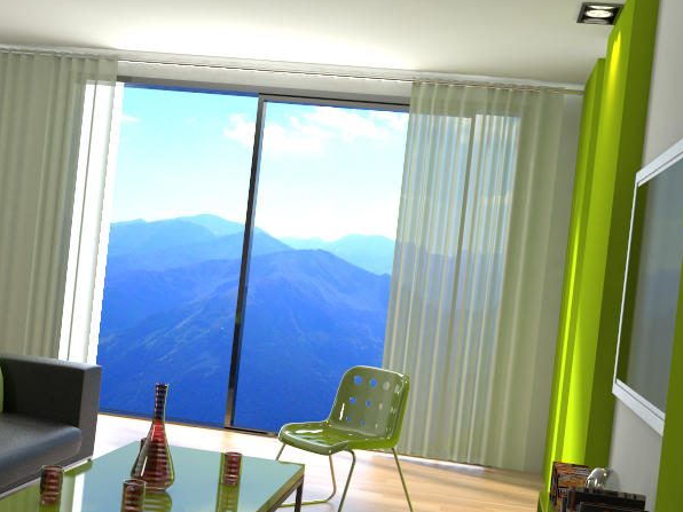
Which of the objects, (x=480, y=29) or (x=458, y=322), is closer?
(x=480, y=29)

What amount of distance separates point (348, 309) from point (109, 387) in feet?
10.7

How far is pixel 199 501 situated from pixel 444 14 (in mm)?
2975

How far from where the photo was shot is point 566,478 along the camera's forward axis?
13.2 feet

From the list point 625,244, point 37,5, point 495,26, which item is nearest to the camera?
point 625,244

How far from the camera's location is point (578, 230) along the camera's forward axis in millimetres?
6153

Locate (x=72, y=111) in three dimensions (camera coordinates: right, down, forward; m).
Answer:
(-1.95, -1.05, 7.34)

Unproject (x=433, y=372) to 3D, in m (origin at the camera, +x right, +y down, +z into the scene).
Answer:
(0.63, 0.79, 6.90)

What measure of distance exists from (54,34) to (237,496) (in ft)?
14.1

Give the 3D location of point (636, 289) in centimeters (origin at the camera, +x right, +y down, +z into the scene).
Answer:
(114, 13, 395)

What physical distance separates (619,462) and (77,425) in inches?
101

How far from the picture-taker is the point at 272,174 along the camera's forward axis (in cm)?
1346

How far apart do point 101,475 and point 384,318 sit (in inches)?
376

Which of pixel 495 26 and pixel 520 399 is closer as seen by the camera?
pixel 495 26

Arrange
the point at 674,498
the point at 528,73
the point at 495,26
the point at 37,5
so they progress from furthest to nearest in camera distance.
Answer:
the point at 528,73, the point at 37,5, the point at 495,26, the point at 674,498

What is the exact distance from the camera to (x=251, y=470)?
4313 millimetres

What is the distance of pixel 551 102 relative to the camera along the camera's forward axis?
685 centimetres

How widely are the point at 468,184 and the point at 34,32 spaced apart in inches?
124

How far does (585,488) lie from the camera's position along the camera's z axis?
2.24 m

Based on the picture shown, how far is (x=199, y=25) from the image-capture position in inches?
246

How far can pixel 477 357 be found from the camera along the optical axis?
6.90 m

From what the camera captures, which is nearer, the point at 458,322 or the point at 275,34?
the point at 275,34

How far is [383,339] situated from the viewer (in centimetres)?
1331
